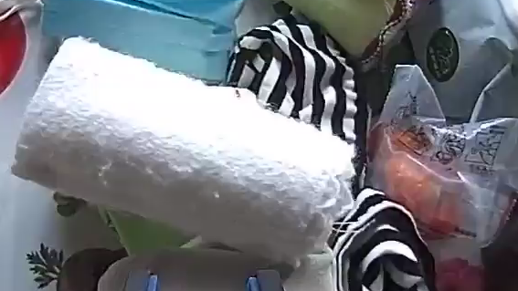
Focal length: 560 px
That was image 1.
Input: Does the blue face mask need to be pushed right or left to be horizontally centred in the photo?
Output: Right
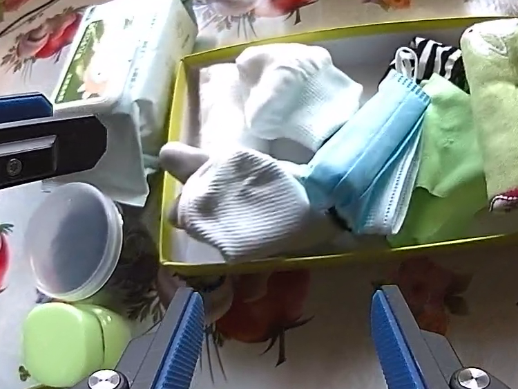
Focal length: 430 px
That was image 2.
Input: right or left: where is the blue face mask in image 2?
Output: Right
